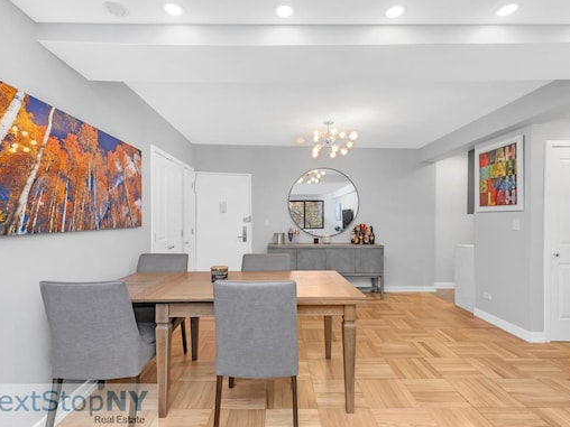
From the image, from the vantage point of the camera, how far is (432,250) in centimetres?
573

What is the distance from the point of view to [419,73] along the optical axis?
7.56 ft

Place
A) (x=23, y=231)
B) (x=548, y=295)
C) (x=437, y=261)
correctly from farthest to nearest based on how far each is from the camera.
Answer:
(x=437, y=261) > (x=548, y=295) > (x=23, y=231)

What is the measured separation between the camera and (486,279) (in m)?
4.10

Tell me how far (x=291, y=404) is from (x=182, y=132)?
12.3 ft

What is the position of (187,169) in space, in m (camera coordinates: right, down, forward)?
(-1.38, -0.62, 5.20)

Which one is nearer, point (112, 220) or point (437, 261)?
point (112, 220)

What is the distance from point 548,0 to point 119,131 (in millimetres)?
2936

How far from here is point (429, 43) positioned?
1936 millimetres

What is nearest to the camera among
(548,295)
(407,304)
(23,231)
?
(23,231)

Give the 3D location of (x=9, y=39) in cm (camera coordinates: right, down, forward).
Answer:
(-132, -84, 180)

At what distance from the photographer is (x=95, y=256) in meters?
2.60

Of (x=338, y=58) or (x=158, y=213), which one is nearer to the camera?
(x=338, y=58)

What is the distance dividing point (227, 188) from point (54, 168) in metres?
3.59

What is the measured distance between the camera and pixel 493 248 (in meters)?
3.97

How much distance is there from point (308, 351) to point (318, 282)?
979 mm

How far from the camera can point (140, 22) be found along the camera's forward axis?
1.98 meters

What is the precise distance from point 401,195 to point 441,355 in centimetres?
314

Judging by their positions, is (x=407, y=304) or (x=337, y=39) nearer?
(x=337, y=39)

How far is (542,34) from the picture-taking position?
1.92 meters

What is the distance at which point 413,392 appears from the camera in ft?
7.89

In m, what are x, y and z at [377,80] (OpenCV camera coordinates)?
(0.63, -0.90, 2.41)

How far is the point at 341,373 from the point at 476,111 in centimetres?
298
